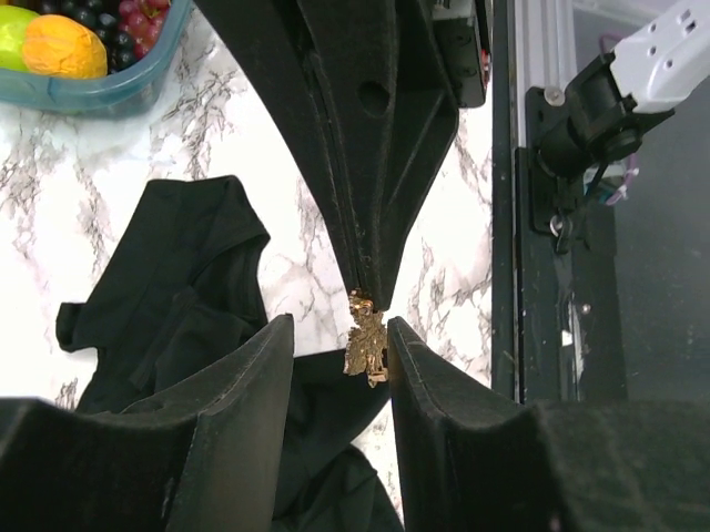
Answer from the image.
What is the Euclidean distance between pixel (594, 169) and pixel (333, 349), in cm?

~36.8 centimetres.

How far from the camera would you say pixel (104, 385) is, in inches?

~13.9 inches.

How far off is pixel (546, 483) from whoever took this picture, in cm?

~3.1 centimetres.

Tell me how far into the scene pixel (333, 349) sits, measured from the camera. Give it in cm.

~41.1 centimetres.

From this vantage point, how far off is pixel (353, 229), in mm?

~138 millimetres.

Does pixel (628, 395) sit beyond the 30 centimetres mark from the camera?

Yes.

